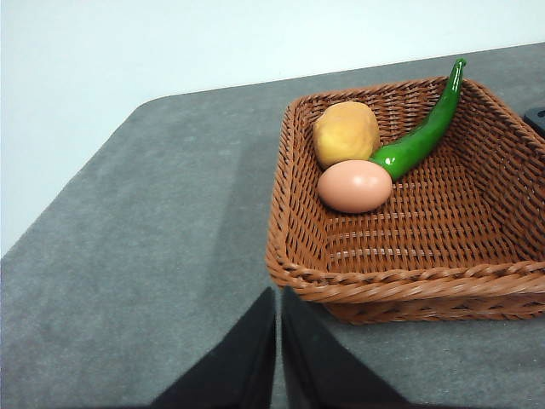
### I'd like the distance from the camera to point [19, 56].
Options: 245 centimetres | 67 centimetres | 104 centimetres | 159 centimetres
67 centimetres

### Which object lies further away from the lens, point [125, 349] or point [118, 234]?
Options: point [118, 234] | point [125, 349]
point [118, 234]

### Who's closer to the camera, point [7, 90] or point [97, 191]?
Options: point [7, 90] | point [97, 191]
point [97, 191]

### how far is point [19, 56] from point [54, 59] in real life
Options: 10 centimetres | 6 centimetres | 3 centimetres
6 centimetres

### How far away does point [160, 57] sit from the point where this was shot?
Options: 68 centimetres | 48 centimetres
68 centimetres

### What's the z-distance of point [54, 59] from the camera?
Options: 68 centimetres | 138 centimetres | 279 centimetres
68 centimetres

